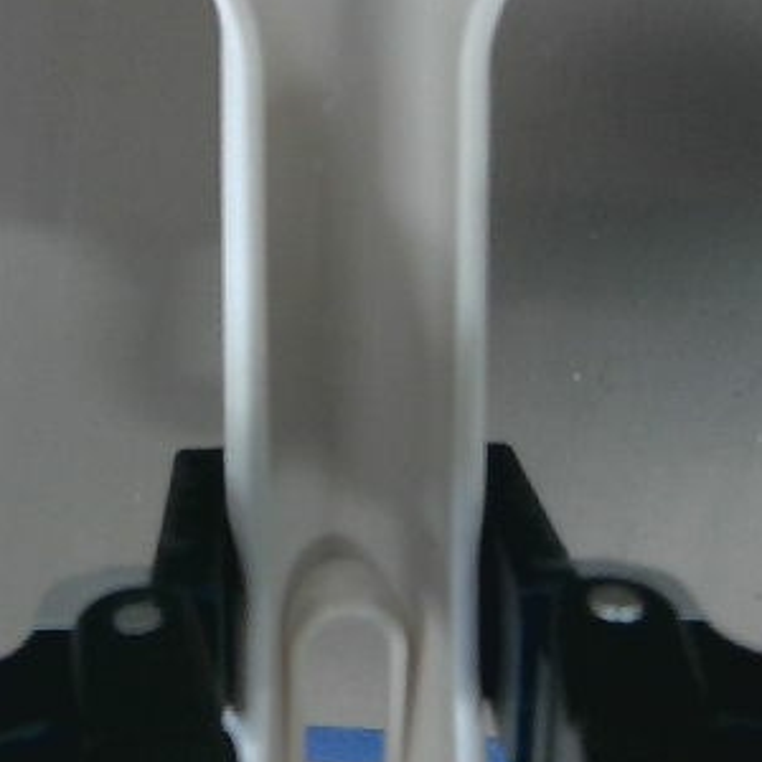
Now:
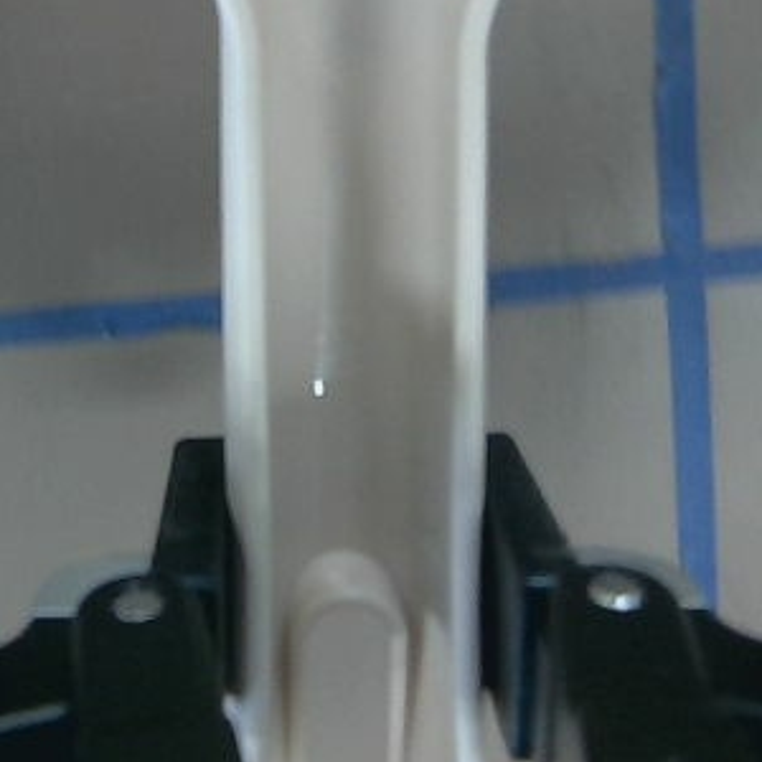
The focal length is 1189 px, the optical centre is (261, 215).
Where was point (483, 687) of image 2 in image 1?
moved
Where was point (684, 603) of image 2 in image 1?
on the gripper
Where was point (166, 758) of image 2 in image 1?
on the gripper
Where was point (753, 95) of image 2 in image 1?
out of view
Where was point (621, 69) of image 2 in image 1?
out of view
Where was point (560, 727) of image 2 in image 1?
on the gripper
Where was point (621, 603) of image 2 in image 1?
on the gripper
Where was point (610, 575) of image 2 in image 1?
on the gripper
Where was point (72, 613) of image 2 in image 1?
on the gripper
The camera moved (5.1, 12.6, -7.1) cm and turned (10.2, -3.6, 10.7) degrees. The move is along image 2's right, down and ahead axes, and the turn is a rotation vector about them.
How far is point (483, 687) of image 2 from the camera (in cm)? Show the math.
In image 1: it moved, so can't triangulate
Depth by eye ≈ 14.3 cm
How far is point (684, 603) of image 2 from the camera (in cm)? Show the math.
In image 1: it moves with the camera, so can't triangulate
Depth by eye ≈ 10.9 cm
